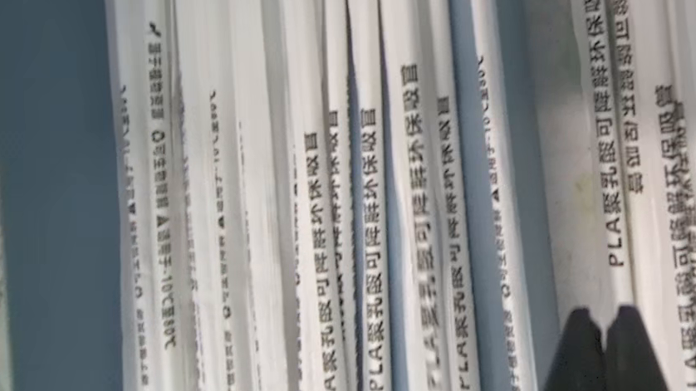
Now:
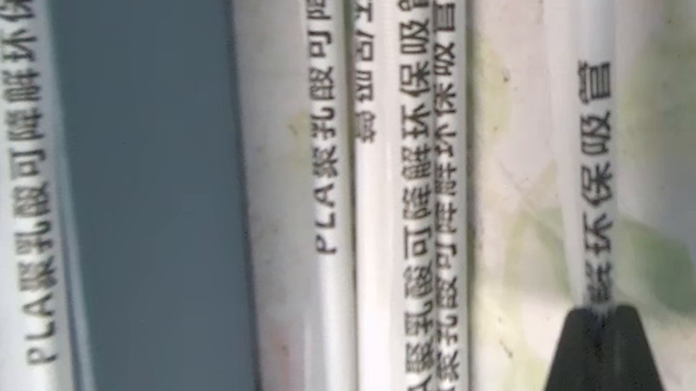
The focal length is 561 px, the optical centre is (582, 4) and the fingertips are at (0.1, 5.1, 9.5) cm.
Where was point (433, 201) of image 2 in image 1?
[687, 229]
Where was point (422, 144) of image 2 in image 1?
[678, 191]
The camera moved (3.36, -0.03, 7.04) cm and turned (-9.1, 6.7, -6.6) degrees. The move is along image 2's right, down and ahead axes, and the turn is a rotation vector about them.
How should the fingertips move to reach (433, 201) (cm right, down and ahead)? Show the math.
Same point in image 1: (687, 229)
Lens distortion: small
Without the rotation = (687, 229) rotated by (9.1, -6.7, 6.6) degrees = (597, 135)
Disparity in x = 597 − 433 = 164 px
Pixels from centre = 597 − 582 = 15 px
Depth = (focal length × move right − pixels from centre × move ahead) / disparity = (561 × 3.36 − 15 × 7.04) / 164 = (1884.96 − 105.6) / 164 = 1779.36 / 164 = 10.8 cm
Right of the camera ≈ -2.9 cm
Down from the camera ≈ 3.5 cm
Offset = (right, down, depth) − fingertips = (-2.9, 3.5, 10.8) − (0.1, 5.1, 9.5) = (-3.0, -1.6, 1.3) cm
Between the fingers? no
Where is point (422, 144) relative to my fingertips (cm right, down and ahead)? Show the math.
Same point in image 1: (678, 191)
Lens distortion: small
Without the rotation = (678, 191) rotated by (9.1, -6.7, 6.6) degrees = (593, 100)
Disparity in x = 593 − 422 = 171 px
Pixels from centre = 593 − 582 = 11 px
Depth = (focal length × move right − pixels from centre × move ahead) / disparity = (561 × 3.36 − 11 × 7.04) / 171 = (1884.96 − 77.44) / 171 = 1807.52 / 171 = 10.6 cm
Right of the camera = (x − centre x) × depth / focal length = (422 − 582) × 10.6 / 561 = -3.0 cm
Down from the camera = (y − centre y) × depth / focal length = (144 − 4) × 10.6 / 561 = 2.6 cm
Offset = (right, down, depth) − fingertips = (-3.0, 2.6, 10.6) − (0.1, 5.1, 9.5) = (-3.1, -2.5, 1.1) cm
Between the fingers? no
